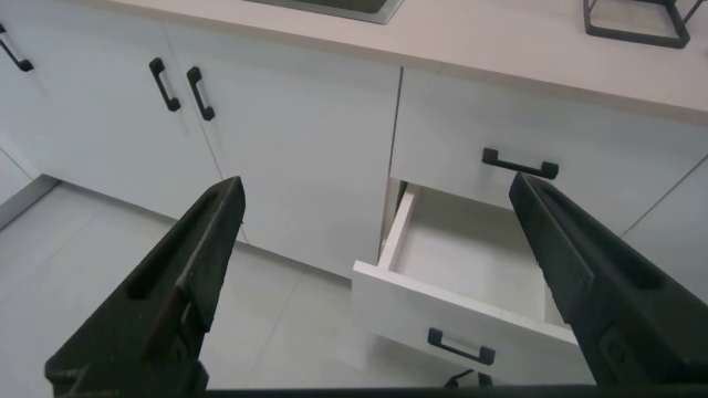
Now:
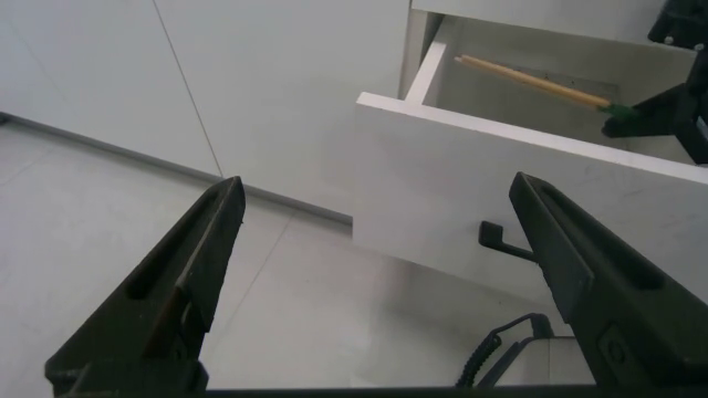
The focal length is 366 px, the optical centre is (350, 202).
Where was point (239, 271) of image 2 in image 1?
[261, 320]
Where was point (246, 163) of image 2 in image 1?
[268, 239]
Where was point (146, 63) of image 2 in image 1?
[197, 175]
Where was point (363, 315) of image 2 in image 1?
[357, 358]
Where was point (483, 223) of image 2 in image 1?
[430, 329]
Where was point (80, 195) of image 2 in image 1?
[130, 252]
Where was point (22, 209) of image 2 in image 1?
[85, 265]
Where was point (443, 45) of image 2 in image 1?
[412, 199]
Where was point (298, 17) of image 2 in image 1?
[314, 170]
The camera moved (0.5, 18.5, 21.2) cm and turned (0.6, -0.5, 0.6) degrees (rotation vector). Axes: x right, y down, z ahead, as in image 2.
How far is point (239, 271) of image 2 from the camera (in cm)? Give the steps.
Match in image 1: (261, 320)
Lens distortion: small
With the camera's turn undone = (261, 320) rotated by (-0.6, 0.5, -0.6) degrees = (265, 325)
Disparity in y = 325 − 271 = 54 px
Pixels from centre = 325 − 202 = 123 px
Depth = (focal length × move down − pixels from centre × move ahead) ÷ disparity = (366 × 18.5 − 123 × 21.2) ÷ 54 = (6771 − 2607.6) ÷ 54 = 4163.4 ÷ 54 = 77.1 cm
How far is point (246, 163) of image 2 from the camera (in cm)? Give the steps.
Match in image 1: (268, 239)
Lens distortion: small
With the camera's turn undone = (268, 239) rotated by (-0.6, 0.5, -0.6) degrees = (272, 244)
Disparity in y = 244 − 163 = 81 px
Pixels from centre = 244 − 202 = 42 px
Depth = (focal length × move down − pixels from centre × move ahead) ÷ disparity = (366 × 18.5 − 42 × 21.2) ÷ 81 = (6771 − 890.4) ÷ 81 = 5880.6 ÷ 81 = 72.6 cm
